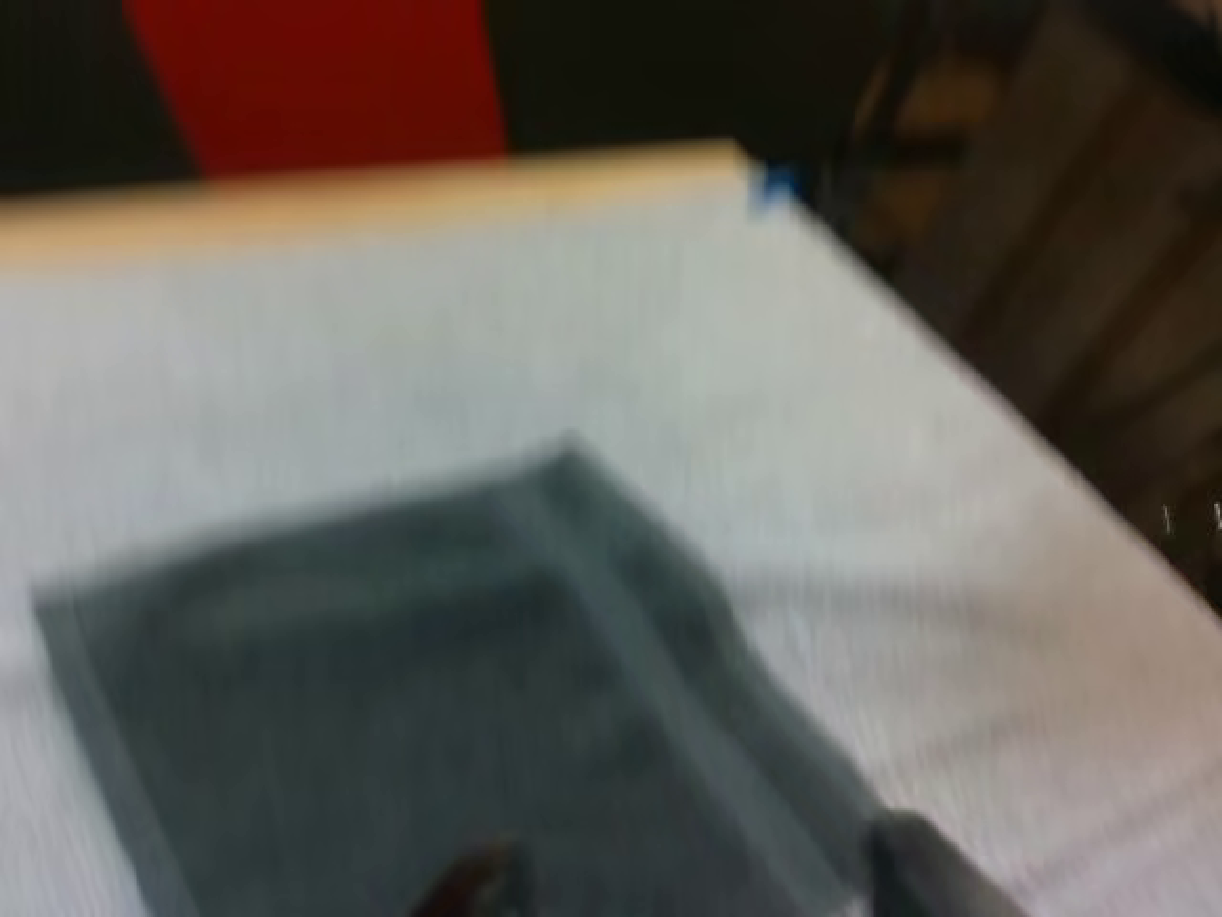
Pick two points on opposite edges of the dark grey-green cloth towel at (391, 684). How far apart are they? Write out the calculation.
Actual span ≈ 27.5 cm
Endpoints: (62, 684), (770, 684)
Span in pixels = 770 - 62 = 708 px
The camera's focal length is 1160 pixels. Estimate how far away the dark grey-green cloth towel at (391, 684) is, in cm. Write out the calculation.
Distance from the camera = focal length · actual span / span in pixels = 1160 · 27.5 / 708 = 45.1 cm
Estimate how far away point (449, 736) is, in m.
0.443
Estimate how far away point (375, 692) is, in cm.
44.8
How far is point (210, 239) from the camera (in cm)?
57.6
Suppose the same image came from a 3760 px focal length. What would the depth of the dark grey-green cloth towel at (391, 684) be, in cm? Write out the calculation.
Distance from the camera = focal length · actual span / span in pixels = 3760 · 27.5 / 708 = 146.0 cm
